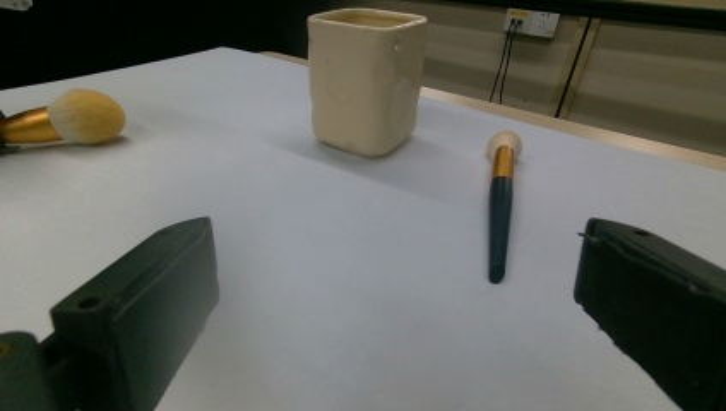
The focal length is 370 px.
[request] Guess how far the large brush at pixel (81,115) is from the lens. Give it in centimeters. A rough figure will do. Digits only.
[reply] 32
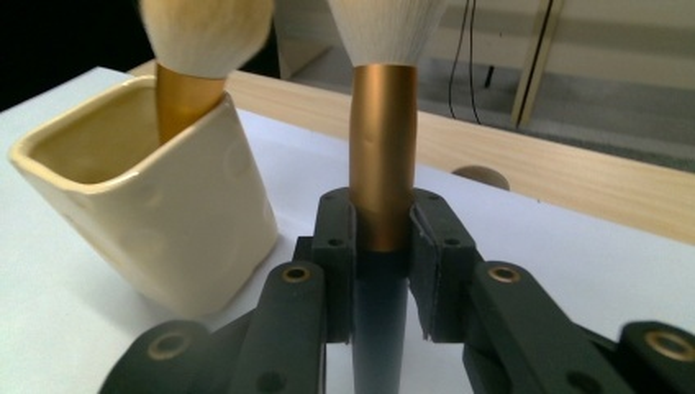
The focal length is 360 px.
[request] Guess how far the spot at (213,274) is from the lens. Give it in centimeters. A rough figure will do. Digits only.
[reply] 19
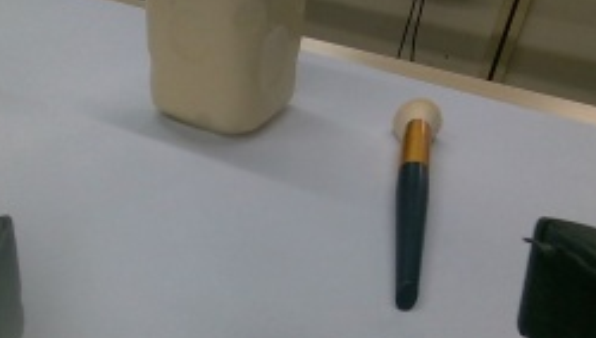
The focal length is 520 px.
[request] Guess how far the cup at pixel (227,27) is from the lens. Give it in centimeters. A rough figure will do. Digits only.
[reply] 29
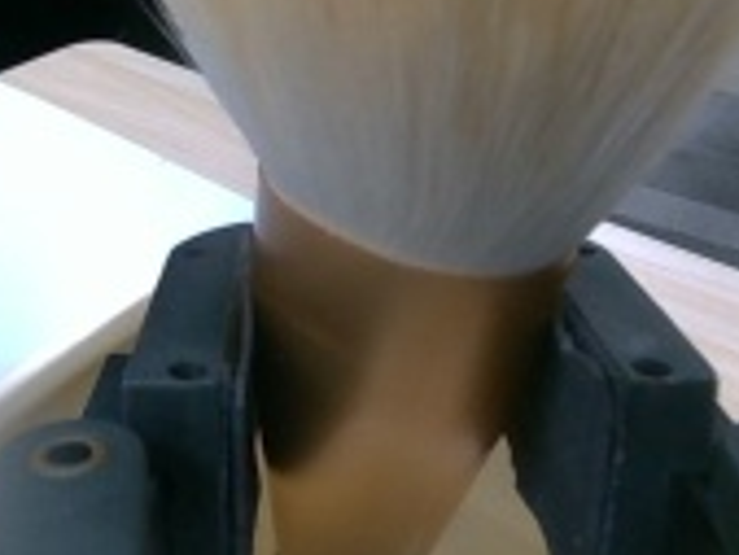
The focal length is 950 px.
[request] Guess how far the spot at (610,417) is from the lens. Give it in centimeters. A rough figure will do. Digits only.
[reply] 8
